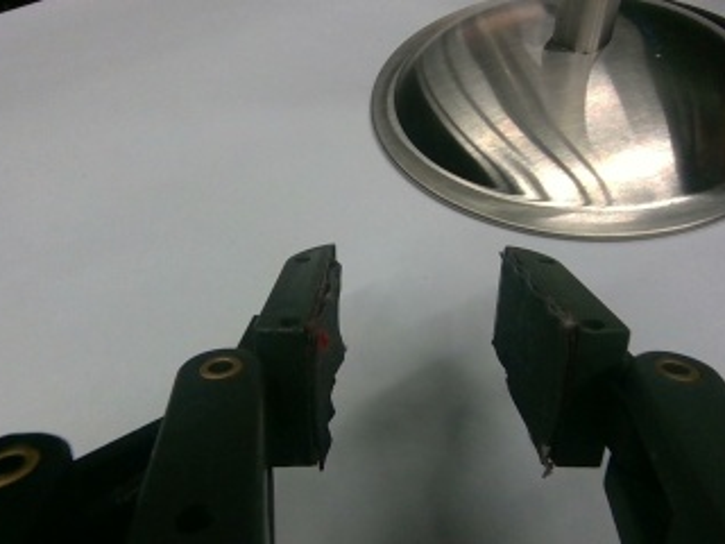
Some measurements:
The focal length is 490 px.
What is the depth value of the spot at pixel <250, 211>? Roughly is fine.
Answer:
17 centimeters.
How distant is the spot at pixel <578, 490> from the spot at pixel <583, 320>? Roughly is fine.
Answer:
5 centimeters.
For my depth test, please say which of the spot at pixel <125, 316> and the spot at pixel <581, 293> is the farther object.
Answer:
The spot at pixel <125, 316>.
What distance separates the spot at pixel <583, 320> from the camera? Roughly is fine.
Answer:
7 centimeters.
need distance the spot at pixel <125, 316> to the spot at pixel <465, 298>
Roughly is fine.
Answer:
10 centimeters.
